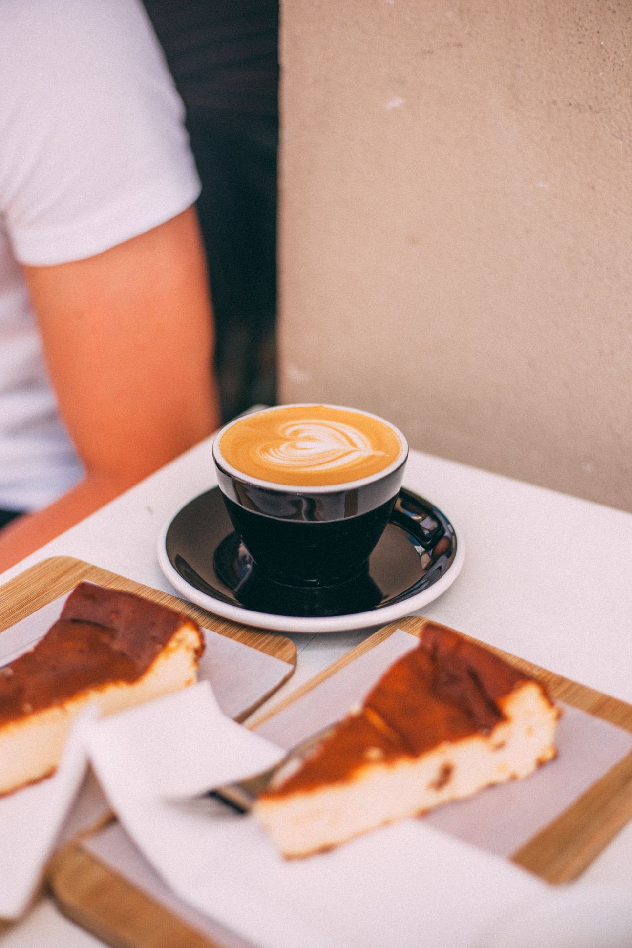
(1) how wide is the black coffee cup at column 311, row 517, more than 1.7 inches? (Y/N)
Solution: Y.
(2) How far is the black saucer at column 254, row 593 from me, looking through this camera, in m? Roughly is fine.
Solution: About 0.53 metres.
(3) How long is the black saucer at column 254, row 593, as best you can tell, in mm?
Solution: About 143 millimetres.
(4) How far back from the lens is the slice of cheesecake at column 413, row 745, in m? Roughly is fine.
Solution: About 0.41 metres.
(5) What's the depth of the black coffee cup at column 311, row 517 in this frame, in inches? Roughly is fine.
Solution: About 20 inches.
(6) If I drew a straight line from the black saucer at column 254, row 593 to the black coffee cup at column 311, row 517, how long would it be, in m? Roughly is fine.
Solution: About 0.06 metres.
